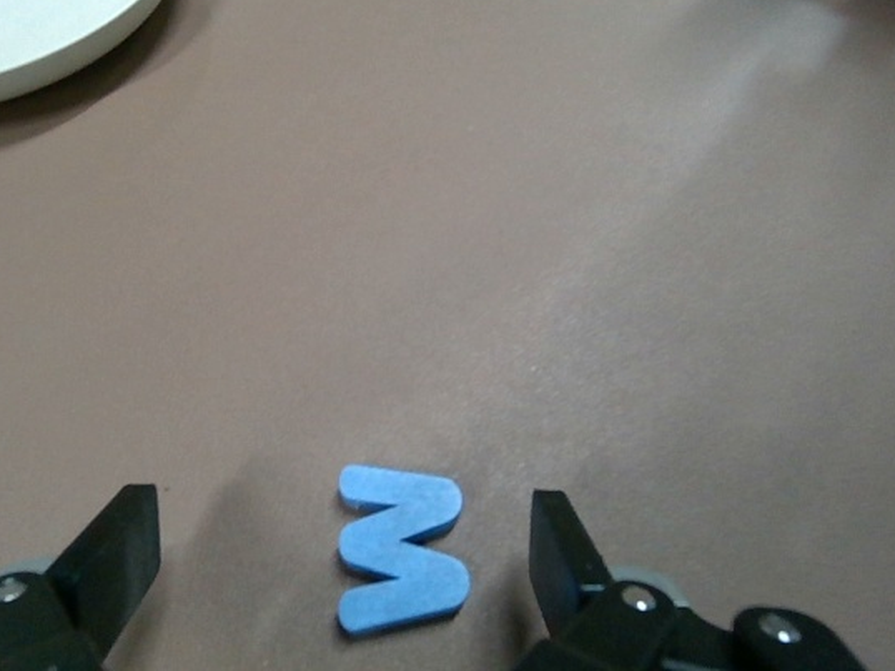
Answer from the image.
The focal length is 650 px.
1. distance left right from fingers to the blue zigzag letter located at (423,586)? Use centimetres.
1.9 cm right
